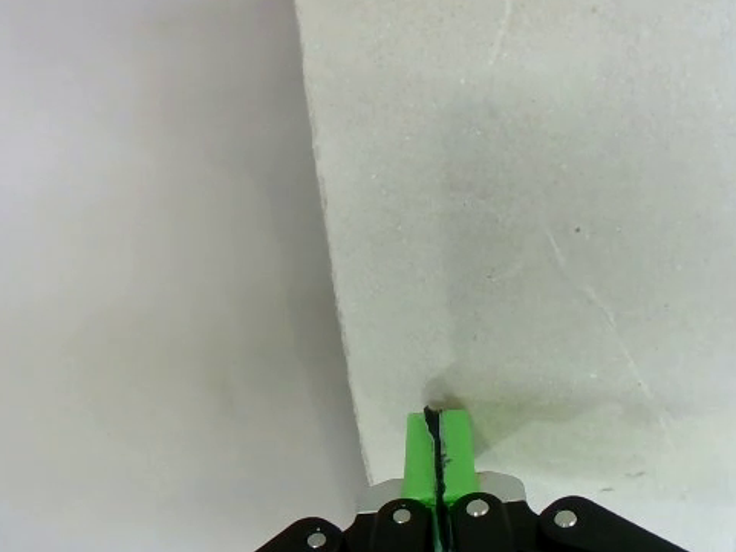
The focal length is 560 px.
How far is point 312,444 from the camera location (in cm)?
24.8

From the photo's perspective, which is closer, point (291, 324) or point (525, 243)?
point (525, 243)

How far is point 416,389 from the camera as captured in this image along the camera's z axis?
16.0cm

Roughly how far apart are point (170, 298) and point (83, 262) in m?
0.045

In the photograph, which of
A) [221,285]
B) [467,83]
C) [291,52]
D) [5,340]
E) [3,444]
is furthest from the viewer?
[3,444]

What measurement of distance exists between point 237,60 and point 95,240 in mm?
100

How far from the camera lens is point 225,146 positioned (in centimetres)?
19.9

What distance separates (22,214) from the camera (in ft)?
0.719

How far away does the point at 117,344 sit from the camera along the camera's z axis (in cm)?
23.9

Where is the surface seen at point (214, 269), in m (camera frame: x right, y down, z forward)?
(-0.062, -0.003, 0.219)

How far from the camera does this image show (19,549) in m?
0.327

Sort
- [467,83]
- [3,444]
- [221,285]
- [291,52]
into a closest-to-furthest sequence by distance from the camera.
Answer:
[467,83] → [291,52] → [221,285] → [3,444]

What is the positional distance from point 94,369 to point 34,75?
14.0cm

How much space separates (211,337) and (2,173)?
126 mm

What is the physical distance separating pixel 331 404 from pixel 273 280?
0.062 m

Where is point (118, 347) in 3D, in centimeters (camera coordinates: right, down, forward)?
(-11.7, 3.3, 24.0)

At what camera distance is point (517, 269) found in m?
0.142

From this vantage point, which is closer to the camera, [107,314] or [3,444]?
[107,314]

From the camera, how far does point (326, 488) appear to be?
0.846 ft

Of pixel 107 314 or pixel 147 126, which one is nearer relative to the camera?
pixel 147 126

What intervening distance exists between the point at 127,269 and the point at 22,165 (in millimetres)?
70

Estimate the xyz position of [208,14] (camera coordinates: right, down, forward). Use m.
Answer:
(-0.058, -0.095, 0.180)

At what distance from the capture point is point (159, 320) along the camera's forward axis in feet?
0.758
